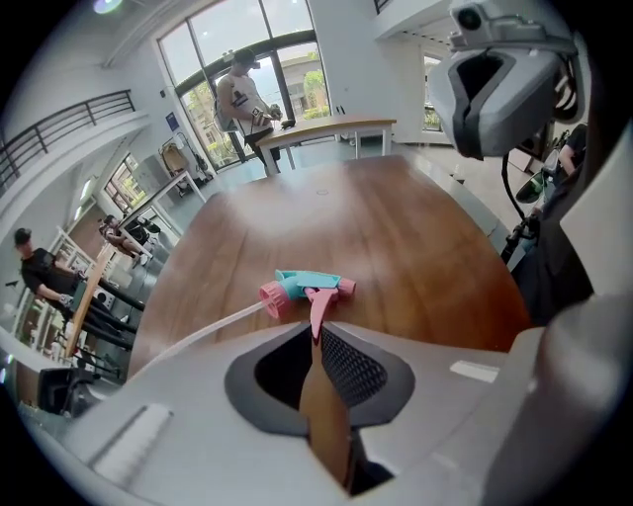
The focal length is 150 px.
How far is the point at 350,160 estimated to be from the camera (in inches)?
14.58

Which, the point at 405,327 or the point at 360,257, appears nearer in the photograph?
the point at 405,327

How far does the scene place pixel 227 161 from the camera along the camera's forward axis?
3424mm

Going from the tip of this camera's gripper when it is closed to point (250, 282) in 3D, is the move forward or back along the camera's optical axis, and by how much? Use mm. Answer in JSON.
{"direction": "forward", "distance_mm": 67}

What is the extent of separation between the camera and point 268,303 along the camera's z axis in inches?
5.53

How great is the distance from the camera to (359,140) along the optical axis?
1.635 m

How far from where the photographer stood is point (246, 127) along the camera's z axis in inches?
40.20

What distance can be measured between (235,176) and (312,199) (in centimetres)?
351.4

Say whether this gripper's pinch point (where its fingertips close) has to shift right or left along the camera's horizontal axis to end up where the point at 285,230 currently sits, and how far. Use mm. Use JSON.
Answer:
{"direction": "left", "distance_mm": 56}

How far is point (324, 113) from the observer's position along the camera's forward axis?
2744 millimetres

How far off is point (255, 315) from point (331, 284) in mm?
90

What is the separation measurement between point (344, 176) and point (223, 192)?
14.28 inches

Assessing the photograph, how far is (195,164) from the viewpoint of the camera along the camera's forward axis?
2.860m

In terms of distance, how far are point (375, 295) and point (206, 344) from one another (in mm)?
199

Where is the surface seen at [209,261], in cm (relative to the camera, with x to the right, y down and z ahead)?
(-17.5, 2.1, 21.4)

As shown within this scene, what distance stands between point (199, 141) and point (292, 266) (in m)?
4.707

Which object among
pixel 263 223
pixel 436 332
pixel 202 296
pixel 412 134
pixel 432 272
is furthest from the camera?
pixel 412 134

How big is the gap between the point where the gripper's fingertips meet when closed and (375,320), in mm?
52

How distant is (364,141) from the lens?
9.256 ft

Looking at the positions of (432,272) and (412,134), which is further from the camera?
(412,134)

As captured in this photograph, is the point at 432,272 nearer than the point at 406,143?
Yes

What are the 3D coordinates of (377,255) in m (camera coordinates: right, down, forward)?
(0.073, 0.008, 0.172)

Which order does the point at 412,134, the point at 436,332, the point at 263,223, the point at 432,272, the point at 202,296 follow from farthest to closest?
1. the point at 412,134
2. the point at 263,223
3. the point at 202,296
4. the point at 432,272
5. the point at 436,332

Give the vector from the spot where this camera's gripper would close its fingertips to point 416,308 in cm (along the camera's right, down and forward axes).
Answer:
(9.1, 0.6, 1.5)

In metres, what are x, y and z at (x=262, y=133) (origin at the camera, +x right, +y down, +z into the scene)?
(-0.472, -1.017, 1.087)

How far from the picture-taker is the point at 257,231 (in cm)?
23.9

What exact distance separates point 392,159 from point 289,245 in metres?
0.366
